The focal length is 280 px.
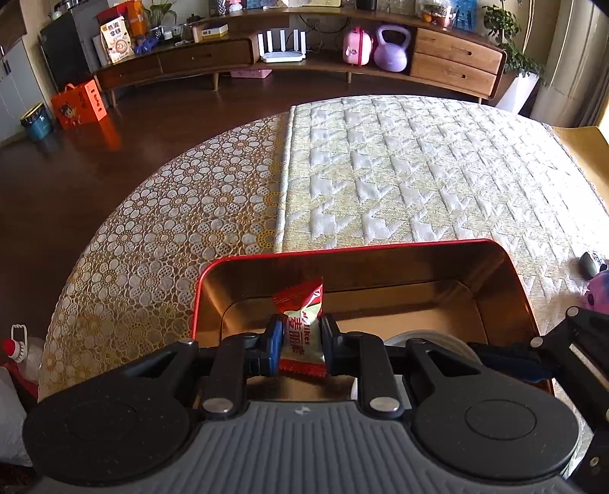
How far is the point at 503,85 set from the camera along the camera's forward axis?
1.065m

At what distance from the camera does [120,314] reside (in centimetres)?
19.6

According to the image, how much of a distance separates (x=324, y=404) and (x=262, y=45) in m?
1.694

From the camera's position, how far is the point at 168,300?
20.4 cm

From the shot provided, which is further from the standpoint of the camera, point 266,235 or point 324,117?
point 324,117

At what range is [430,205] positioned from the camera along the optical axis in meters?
0.245

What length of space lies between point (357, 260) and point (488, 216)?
0.183 metres

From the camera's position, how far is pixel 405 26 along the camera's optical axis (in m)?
1.019

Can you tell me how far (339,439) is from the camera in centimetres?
5.0

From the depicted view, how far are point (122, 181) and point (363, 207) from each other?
1186 millimetres

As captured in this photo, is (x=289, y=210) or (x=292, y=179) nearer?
(x=289, y=210)

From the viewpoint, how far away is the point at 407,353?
0.089m

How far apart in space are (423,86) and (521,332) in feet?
5.335

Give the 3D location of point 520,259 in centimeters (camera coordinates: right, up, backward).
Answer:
(20.5, -0.6, -21.0)

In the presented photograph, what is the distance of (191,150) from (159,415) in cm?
32.2

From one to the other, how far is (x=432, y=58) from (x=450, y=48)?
0.121m

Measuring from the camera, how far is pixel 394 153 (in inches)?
11.43

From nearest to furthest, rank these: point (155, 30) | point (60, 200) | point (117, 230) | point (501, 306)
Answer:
point (501, 306), point (117, 230), point (60, 200), point (155, 30)

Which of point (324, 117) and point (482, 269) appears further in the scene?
point (324, 117)

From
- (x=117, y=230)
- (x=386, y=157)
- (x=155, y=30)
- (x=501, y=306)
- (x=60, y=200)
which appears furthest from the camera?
(x=155, y=30)

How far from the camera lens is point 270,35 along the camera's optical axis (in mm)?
1233

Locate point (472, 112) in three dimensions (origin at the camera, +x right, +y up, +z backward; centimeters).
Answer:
(27.9, 23.1, -36.4)

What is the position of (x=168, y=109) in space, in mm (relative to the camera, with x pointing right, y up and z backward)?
(-762, 828, -1362)
